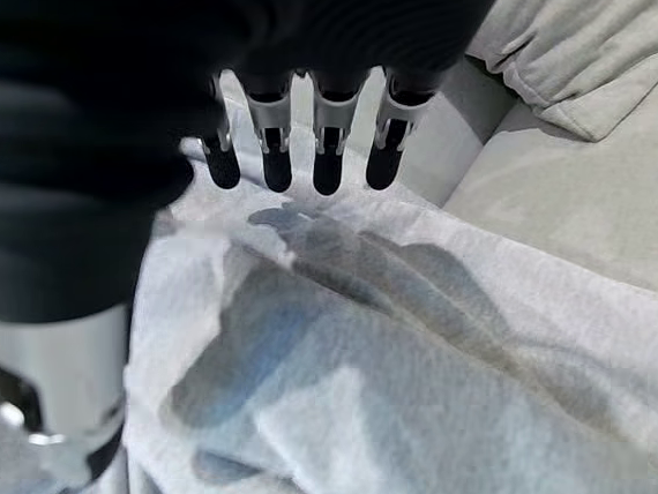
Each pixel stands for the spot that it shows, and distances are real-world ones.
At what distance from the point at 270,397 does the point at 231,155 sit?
0.350 feet

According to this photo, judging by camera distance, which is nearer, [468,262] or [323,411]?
[323,411]

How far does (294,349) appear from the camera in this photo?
0.09 m

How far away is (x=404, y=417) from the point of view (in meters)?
0.09

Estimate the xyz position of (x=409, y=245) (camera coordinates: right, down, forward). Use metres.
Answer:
(0.044, -0.001, 0.206)

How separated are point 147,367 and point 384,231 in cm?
14.9

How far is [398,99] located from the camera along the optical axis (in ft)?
0.39

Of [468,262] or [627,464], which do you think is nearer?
[627,464]

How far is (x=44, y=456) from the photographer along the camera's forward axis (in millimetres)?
57

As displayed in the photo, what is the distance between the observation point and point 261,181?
0.689 ft

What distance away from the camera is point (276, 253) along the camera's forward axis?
139 millimetres

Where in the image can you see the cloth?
(409, 354)

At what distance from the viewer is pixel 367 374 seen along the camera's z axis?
3.49 inches

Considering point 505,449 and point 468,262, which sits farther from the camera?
point 468,262

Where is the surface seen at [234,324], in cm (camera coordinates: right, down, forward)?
(-2.3, 1.9, 8.7)

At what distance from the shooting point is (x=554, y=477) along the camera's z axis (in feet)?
0.30

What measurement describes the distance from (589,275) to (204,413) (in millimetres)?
180

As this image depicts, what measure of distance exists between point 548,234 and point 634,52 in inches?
6.57
